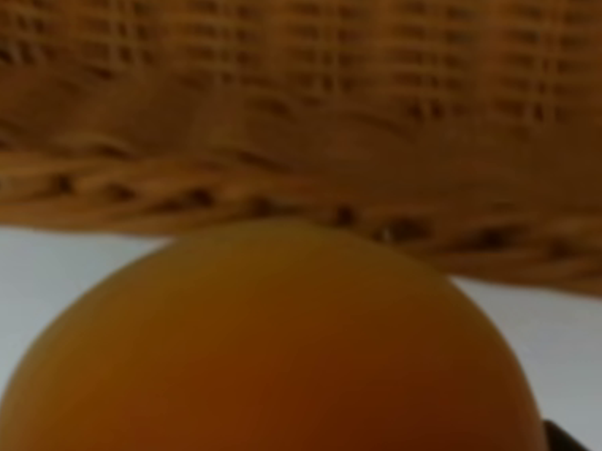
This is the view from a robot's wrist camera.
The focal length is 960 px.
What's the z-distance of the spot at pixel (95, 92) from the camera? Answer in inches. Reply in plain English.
The spot at pixel (95, 92) has a depth from the camera of 8.2 inches.
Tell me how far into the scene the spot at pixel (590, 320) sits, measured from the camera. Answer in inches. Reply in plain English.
From the lens, the spot at pixel (590, 320) is about 9.8 inches away.
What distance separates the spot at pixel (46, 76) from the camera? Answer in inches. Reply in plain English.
From where the picture was taken, the spot at pixel (46, 76) is about 8.5 inches away.
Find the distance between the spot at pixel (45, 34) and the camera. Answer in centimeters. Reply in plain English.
The distance between the lens and the spot at pixel (45, 34) is 22.2 centimeters.
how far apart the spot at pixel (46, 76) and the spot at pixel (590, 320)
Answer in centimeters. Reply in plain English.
From the spot at pixel (46, 76) to the spot at pixel (590, 320) it is 14.6 centimeters.
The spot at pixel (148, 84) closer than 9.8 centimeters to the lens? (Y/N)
N
